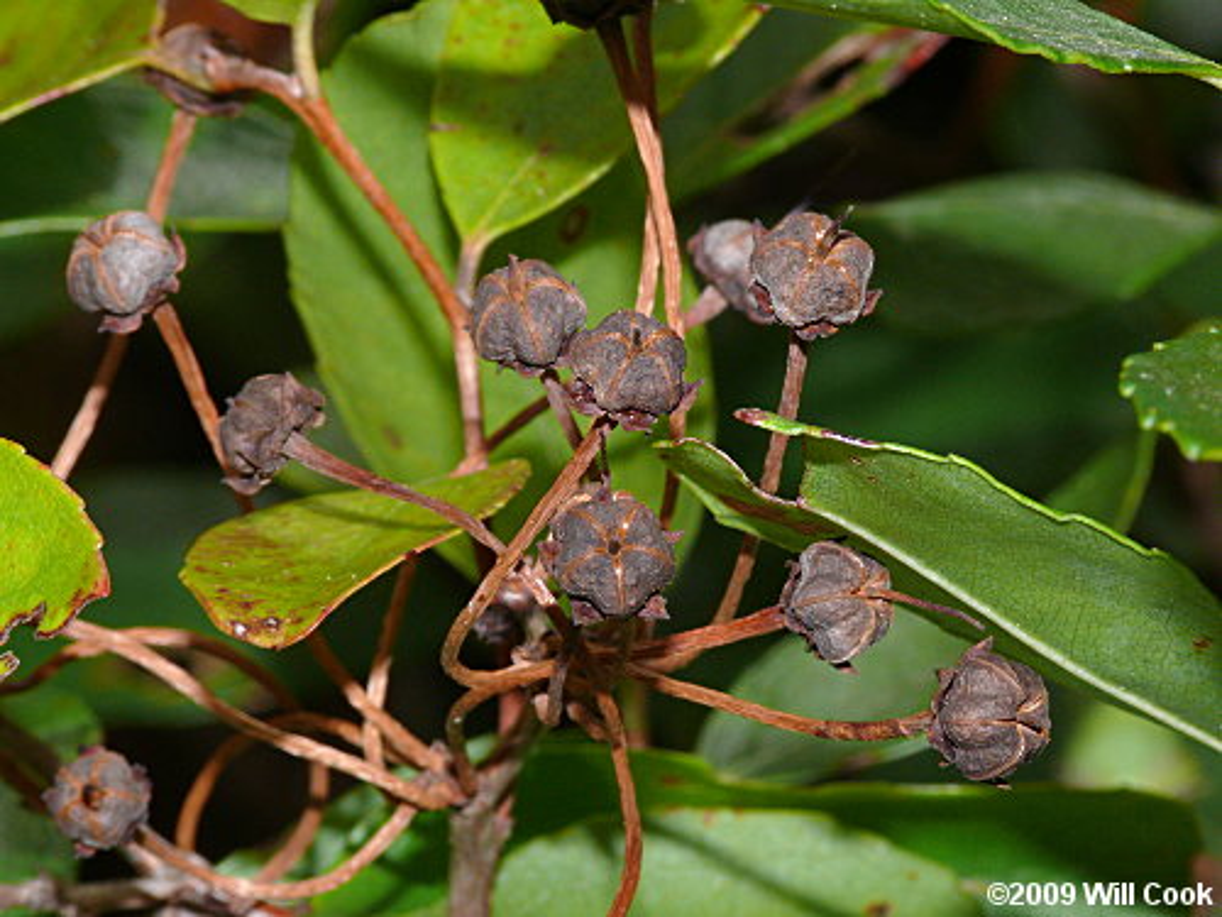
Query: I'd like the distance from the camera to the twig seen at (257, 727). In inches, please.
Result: 5.3
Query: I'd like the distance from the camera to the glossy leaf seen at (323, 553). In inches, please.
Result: 5.0
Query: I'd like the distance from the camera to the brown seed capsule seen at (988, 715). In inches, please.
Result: 4.7
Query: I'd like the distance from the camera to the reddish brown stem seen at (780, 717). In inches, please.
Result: 4.8
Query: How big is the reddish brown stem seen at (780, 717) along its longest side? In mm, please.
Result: 14
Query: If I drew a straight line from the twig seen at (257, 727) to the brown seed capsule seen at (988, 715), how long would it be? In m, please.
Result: 0.040
